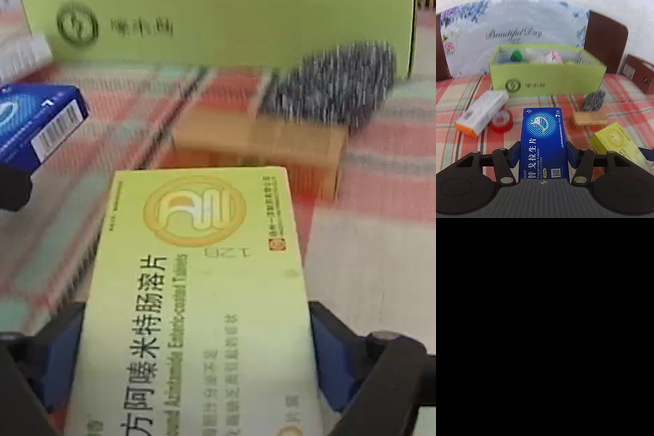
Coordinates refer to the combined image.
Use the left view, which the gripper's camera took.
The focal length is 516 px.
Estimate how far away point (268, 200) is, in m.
0.157
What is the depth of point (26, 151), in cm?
21.3
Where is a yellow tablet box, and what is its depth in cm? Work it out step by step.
Position in the image: (196, 293)
Edge pixels: (83, 316), (308, 313)
Size in pixels = √((308 − 83)² + (316 − 313)²) = 225 px
Actual size ≈ 5.8 cm
Distance = focal length × actual size ÷ size in pixels = 516 × 5.8 ÷ 225 = 13.3 cm
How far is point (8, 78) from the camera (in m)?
0.329
